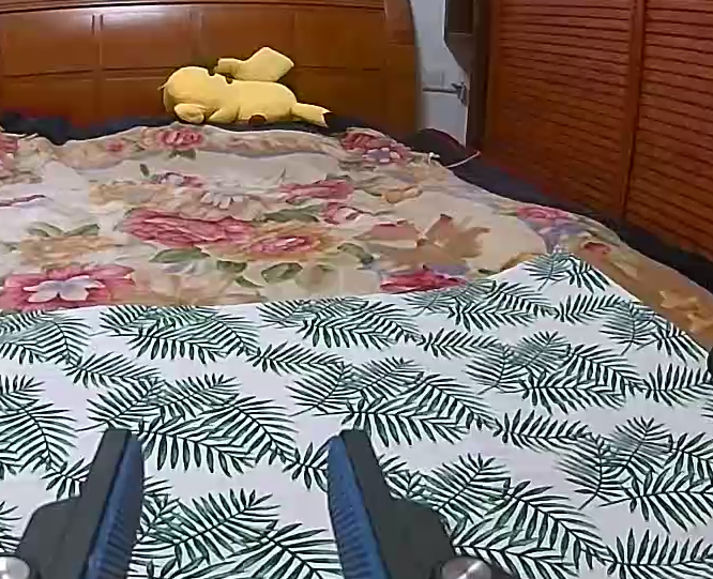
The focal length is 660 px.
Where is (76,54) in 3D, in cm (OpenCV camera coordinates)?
(-85.2, -74.4, 182.8)

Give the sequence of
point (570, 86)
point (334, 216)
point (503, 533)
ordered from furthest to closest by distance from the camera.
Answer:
1. point (570, 86)
2. point (334, 216)
3. point (503, 533)

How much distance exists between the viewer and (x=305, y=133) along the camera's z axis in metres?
1.869

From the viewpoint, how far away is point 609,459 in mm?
595

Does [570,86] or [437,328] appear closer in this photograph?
[437,328]

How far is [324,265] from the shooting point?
3.426ft

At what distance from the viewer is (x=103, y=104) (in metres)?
1.865

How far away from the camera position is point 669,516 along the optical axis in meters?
0.511

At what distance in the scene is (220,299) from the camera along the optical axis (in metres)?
0.897

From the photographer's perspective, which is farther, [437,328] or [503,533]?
[437,328]

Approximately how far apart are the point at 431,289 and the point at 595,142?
73.1 centimetres

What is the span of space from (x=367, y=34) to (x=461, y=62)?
38.7 cm

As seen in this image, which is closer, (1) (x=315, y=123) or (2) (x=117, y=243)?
(2) (x=117, y=243)

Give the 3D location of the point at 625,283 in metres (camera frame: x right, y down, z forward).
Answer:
(0.399, -0.008, 0.914)

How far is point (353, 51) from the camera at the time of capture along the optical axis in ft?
6.938

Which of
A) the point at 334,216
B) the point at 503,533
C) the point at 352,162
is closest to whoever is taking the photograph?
the point at 503,533

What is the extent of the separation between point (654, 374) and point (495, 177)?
0.948m

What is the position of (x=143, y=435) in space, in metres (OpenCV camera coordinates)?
(-0.196, 0.138, 0.583)

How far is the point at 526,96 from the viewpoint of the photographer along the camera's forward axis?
172.8 cm

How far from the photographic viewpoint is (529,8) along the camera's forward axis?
1.654m

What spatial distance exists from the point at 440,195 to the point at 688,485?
93.4 cm

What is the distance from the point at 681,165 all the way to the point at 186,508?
1.110m

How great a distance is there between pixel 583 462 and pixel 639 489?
6.3cm
